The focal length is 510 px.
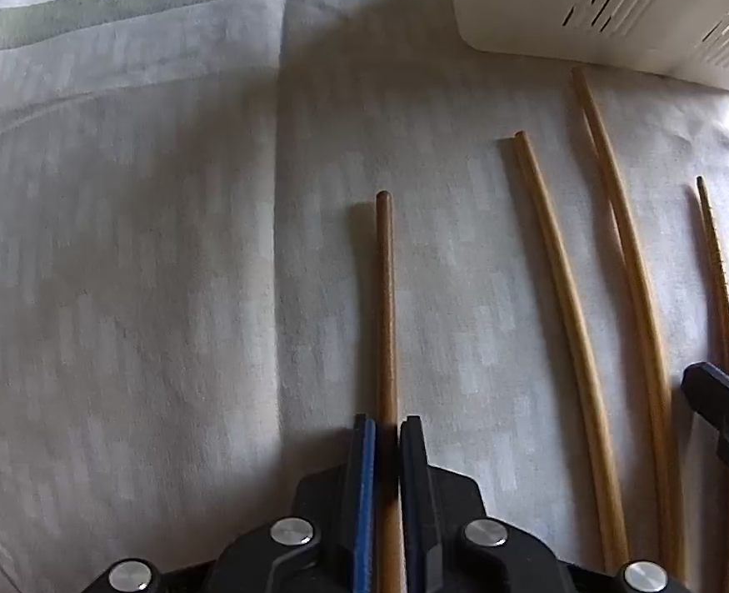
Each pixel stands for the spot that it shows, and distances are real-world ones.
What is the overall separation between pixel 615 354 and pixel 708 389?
0.031 meters

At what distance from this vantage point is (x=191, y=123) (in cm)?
14.5

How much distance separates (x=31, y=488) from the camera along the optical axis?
119 mm

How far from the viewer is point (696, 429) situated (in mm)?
133

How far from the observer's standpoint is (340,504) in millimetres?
90

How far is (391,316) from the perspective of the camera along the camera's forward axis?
13.4 centimetres

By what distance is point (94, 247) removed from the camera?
0.135m

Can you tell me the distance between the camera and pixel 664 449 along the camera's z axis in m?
0.130

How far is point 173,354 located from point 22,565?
0.086 m

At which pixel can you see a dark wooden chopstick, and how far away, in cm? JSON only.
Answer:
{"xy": [384, 303], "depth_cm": 13.4}

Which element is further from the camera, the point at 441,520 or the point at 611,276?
the point at 611,276

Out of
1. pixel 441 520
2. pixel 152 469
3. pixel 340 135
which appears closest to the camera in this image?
pixel 441 520

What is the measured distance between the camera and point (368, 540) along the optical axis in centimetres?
8.2

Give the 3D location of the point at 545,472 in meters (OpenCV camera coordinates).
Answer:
(0.049, 0.048, 0.128)

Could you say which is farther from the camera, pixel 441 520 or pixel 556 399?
pixel 556 399

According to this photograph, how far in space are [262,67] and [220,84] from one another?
15 millimetres

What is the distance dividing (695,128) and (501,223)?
95mm

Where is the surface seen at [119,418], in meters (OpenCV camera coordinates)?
(-0.067, 0.033, 0.125)
